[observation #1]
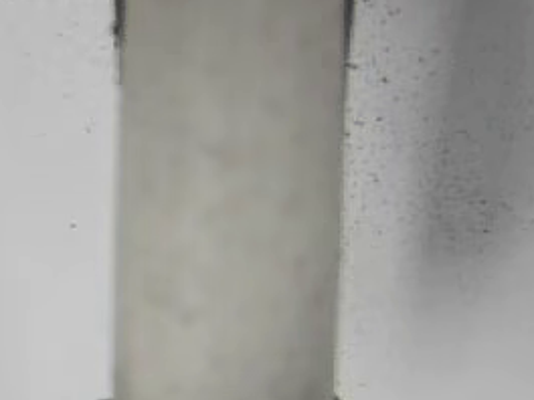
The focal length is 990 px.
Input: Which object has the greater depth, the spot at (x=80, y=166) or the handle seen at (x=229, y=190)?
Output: the spot at (x=80, y=166)
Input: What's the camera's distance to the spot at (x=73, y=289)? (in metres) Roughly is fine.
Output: about 0.24 metres
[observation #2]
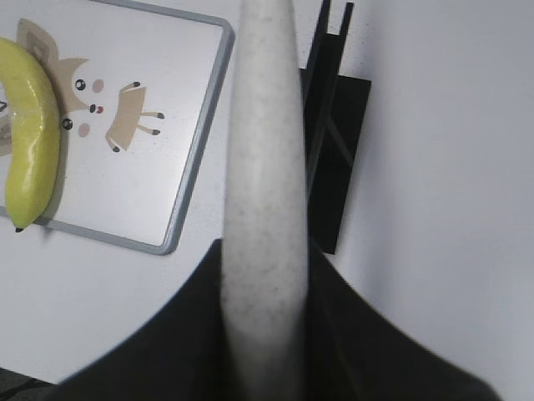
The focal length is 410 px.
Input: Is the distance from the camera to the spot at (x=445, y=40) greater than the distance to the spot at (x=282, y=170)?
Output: yes
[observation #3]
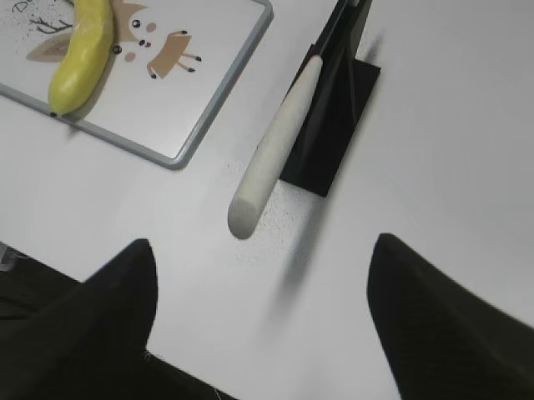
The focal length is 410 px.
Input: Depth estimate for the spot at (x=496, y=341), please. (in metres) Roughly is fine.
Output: about 0.07 metres
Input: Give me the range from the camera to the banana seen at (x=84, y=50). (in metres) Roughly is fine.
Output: about 0.39 metres
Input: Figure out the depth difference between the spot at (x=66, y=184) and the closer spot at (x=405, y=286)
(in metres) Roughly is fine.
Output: about 0.29 metres
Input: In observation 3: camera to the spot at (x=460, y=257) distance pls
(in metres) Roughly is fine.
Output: about 0.36 metres
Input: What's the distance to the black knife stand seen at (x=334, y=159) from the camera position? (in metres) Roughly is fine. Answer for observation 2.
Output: about 0.33 metres
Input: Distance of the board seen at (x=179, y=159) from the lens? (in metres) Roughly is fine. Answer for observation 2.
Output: about 0.36 metres
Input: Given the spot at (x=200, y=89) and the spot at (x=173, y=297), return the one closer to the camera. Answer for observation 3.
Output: the spot at (x=173, y=297)
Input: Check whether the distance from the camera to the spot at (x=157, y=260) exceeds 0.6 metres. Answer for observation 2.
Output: no
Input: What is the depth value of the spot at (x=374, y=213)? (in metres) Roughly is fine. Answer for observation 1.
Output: about 0.23 metres
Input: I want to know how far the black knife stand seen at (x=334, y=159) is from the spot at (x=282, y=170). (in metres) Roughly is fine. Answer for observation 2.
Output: about 0.24 metres
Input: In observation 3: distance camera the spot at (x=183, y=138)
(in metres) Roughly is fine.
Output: about 0.39 metres
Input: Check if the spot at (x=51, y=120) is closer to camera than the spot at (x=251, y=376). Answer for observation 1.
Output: no
